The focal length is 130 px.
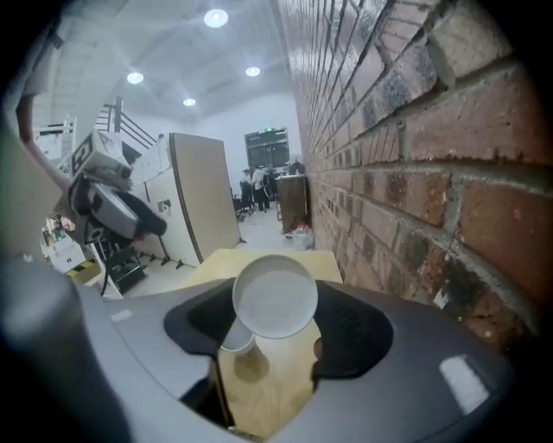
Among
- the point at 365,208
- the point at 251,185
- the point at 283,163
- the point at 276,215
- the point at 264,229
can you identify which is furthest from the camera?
the point at 283,163

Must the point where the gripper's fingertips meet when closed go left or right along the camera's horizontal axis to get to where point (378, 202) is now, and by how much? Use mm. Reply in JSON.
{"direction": "right", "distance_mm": 174}

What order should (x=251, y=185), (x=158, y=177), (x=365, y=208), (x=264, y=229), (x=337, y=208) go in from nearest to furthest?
(x=365, y=208) → (x=337, y=208) → (x=158, y=177) → (x=264, y=229) → (x=251, y=185)

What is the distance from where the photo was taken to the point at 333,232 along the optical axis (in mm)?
529

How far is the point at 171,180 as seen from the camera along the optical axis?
1.306 metres

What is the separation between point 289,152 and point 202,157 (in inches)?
154.49

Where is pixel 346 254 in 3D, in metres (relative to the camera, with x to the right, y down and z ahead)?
(0.215, 0.118, 0.361)

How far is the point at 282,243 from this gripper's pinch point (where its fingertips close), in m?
2.161

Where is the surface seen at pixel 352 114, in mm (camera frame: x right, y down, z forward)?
(161, -213, 210)

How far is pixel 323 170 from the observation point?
26.08 inches

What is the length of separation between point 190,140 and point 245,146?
3.908 metres

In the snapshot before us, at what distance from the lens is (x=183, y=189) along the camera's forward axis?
1379mm

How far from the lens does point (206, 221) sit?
5.648 feet

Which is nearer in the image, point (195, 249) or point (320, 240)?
point (320, 240)

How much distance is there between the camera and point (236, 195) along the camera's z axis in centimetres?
459.3

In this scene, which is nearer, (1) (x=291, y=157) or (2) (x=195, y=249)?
(2) (x=195, y=249)

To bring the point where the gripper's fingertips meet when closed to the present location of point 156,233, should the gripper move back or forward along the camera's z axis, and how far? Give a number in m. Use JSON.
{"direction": "forward", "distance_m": 0.038}

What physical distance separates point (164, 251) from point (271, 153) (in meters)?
4.762

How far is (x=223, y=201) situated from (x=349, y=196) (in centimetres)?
200.8

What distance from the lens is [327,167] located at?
0.560m

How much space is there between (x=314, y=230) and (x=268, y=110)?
5.229 m

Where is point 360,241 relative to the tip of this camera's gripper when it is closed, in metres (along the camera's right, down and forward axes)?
(0.197, 0.005, 0.155)

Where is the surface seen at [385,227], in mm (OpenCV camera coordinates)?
(167, 18, 165)

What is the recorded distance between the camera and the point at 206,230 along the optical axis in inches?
67.83

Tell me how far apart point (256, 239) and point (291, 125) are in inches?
177.80

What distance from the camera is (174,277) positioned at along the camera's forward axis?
4.907 feet
